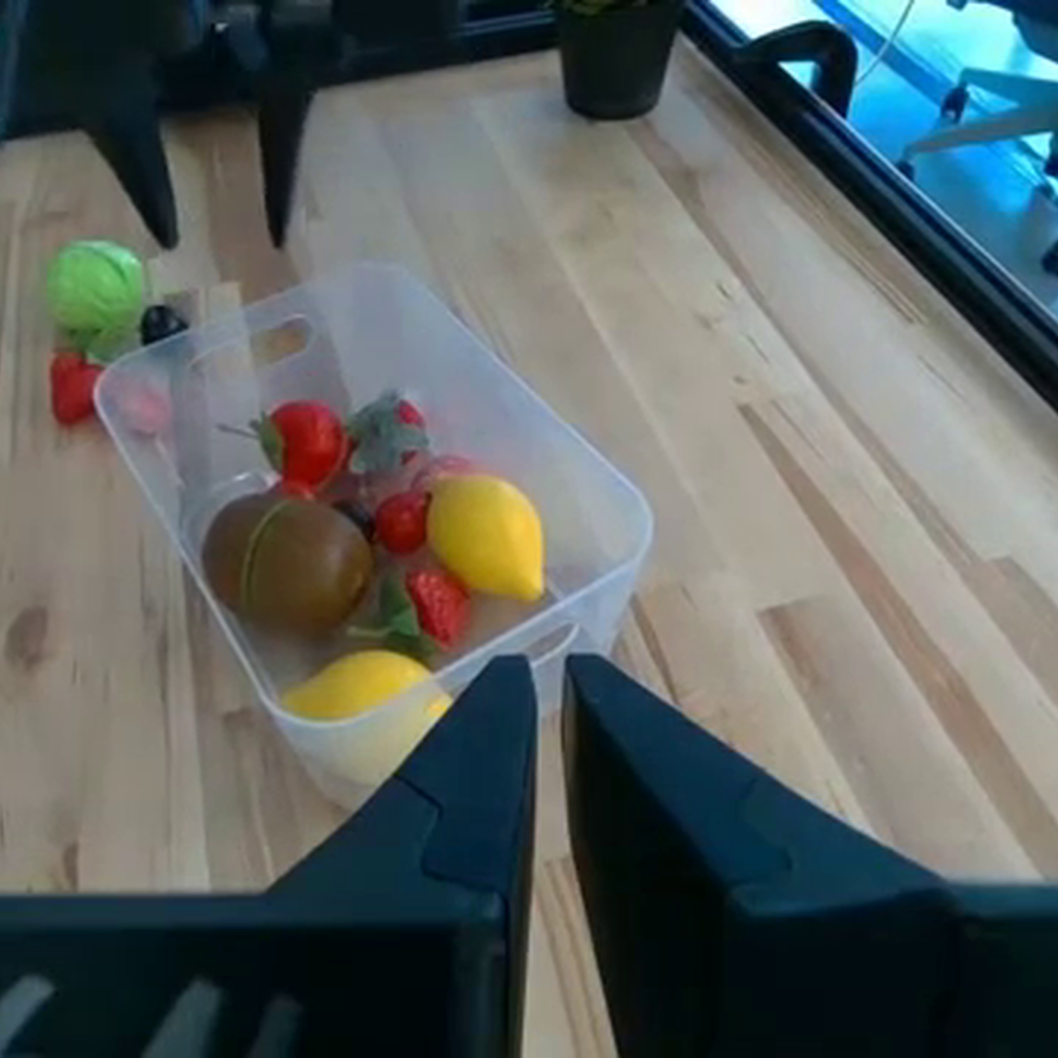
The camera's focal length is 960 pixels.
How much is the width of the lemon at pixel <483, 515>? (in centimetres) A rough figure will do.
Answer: 4cm, roughly.
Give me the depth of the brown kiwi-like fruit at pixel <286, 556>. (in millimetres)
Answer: It's about 354mm away.
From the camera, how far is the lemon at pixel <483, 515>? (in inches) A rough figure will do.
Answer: 13in from the camera.
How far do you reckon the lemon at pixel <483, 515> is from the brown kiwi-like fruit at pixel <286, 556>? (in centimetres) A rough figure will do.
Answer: My estimate is 8cm.
